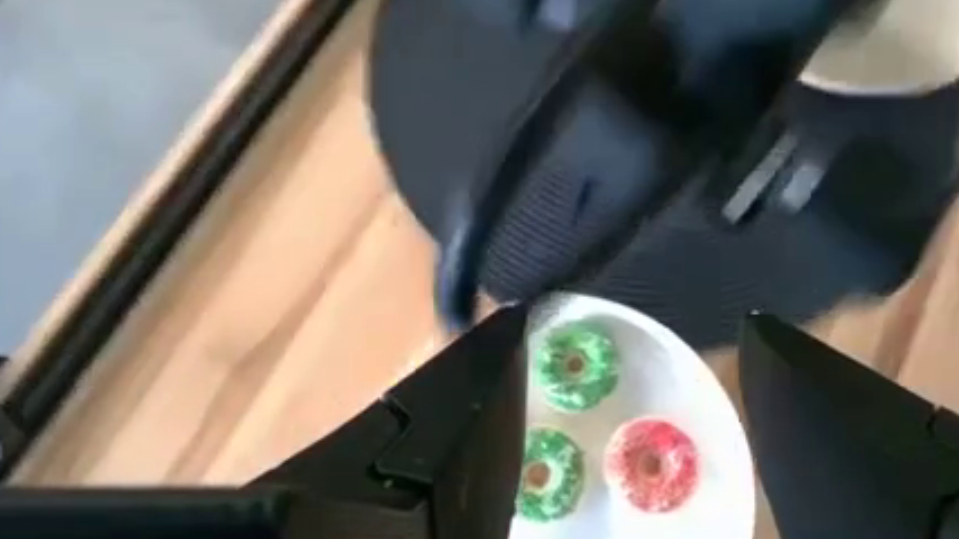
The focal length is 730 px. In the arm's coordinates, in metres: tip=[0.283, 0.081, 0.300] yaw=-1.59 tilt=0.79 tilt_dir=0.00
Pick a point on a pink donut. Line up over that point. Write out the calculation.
Pink donut: pixel (650, 461)
Spot straight below the gripper: (615, 500)
Error right in the image ≈ 0.018 m
Error up in the image ≈ 0.018 m
Image right, in the arm's axes = (cos(yaw), sin(yaw)) = (cos(-1.59), sin(-1.59)) = (-0.019, -1.000)
Image up, in the arm's axes = (-sin(yaw), cos(yaw)) = (1.000, -0.019)
Move = error right × image right + error up × image up = 0.018 × (-0.019, -1.000) + 0.018 × (1.000, -0.019) = (0.018, -0.018) m
New position = tip + move = (0.283, 0.081) + (0.018, -0.018) = (0.301, 0.063) m
Distance to move = √(0.018² + (-0.018)²) = 0.025 m
Lined up to begin with (within 0.02 m)? 0.025 ≥ 0.02, so no
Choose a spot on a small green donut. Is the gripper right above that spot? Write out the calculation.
Small green donut: pixel (549, 492)
Spot straight below the gripper: (615, 500)
Error right in the image ≈ -0.034 m
Error up in the image ≈ 0.002 m
Image right, in the arm's axes = (cos(yaw), sin(yaw)) = (cos(-1.59), sin(-1.59)) = (-0.019, -1.000)
Image up, in the arm's axes = (-sin(yaw), cos(yaw)) = (1.000, -0.019)
Move = error right × image right + error up × image up = -0.034 × (-0.019, -1.000) + 0.002 × (1.000, -0.019) = (0.003, 0.034) m
New position = tip + move = (0.283, 0.081) + (0.003, 0.034) = (0.286, 0.115) m
Distance to move = √(0.003² + 0.034²) = 0.034 m
Lined up (within 0.02 m)? 0.034 ≥ 0.02, so no
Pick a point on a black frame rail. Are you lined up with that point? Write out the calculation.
Black frame rail: pixel (1, 425)
Spot straight below the gripper: (615, 500)
Error right in the image ≈ -0.324 m
Error up in the image ≈ 0.035 m
Image right, in the arm's axes = (cos(yaw), sin(yaw)) = (cos(-1.59), sin(-1.59)) = (-0.019, -1.000)
Image up, in the arm's axes = (-sin(yaw), cos(yaw)) = (1.000, -0.019)
Move = error right × image right + error up × image up = -0.324 × (-0.019, -1.000) + 0.035 × (1.000, -0.019) = (0.041, 0.323) m
New position = tip + move = (0.283, 0.081) + (0.041, 0.323) = (0.324, 0.404) m
Distance to move = √(0.041² + 0.323²) = 0.326 m
Lined up (within 0.02 m)? 0.326 ≥ 0.02, so no
